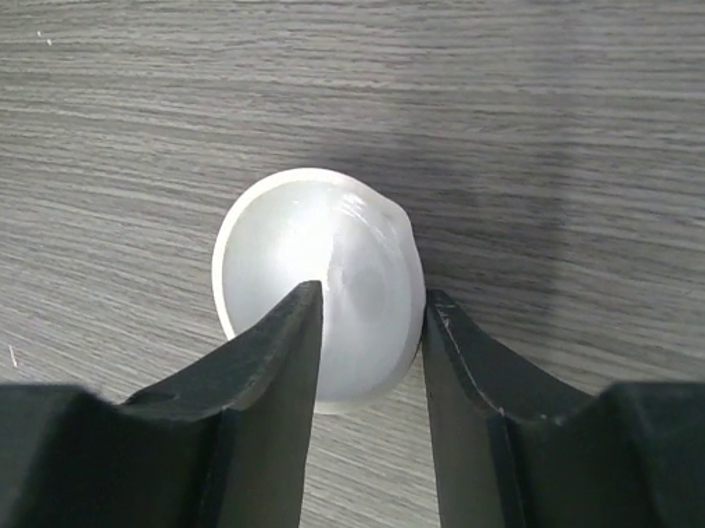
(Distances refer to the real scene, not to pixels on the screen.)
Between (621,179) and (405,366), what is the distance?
0.07 m

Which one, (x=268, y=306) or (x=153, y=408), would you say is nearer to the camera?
(x=153, y=408)

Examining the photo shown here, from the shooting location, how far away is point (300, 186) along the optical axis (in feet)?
0.46

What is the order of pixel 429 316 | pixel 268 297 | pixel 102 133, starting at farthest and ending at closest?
pixel 102 133, pixel 268 297, pixel 429 316

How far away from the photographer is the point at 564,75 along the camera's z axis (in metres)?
0.12

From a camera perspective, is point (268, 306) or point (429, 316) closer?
point (429, 316)

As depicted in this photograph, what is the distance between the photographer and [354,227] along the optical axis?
13.5 cm

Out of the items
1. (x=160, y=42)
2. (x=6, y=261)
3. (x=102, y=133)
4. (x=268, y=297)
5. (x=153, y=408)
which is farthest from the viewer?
(x=6, y=261)

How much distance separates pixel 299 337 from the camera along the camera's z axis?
0.11 metres

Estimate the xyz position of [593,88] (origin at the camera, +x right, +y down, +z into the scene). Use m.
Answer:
(0.056, -0.041, 0.121)

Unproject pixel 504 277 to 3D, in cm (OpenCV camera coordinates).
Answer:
(4.0, 0.4, 14.1)

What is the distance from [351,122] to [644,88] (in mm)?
75

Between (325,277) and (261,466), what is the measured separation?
0.07 meters

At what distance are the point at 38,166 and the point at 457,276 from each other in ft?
0.59

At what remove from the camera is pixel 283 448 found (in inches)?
3.51

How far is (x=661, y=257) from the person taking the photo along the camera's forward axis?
0.399ft

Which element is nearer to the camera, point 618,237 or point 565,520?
point 565,520

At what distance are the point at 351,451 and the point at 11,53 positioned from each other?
20.2 centimetres

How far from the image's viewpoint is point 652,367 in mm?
128

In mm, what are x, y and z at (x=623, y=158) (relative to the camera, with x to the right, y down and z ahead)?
(63, -24, 121)

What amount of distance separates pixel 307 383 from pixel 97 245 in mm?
141

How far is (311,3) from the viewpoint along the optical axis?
0.15 metres

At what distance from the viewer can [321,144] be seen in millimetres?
159
